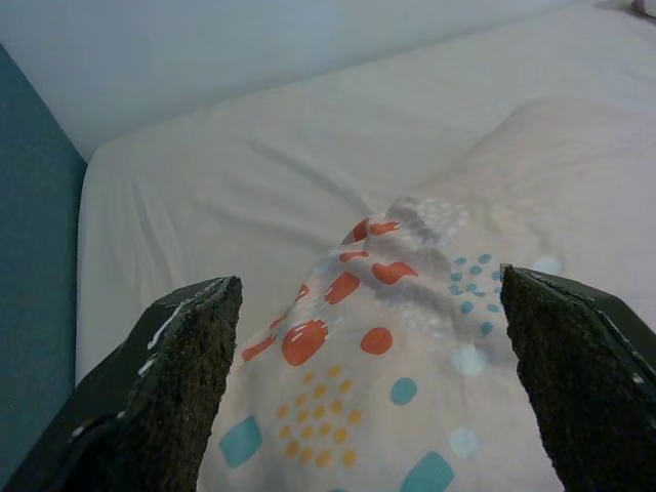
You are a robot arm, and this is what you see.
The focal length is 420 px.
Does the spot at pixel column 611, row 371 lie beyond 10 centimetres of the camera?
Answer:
no
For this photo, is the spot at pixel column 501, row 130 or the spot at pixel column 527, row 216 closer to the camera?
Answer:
spot at pixel column 527, row 216
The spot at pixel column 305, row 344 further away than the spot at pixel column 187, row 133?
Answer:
no
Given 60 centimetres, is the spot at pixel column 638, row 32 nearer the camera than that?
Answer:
no
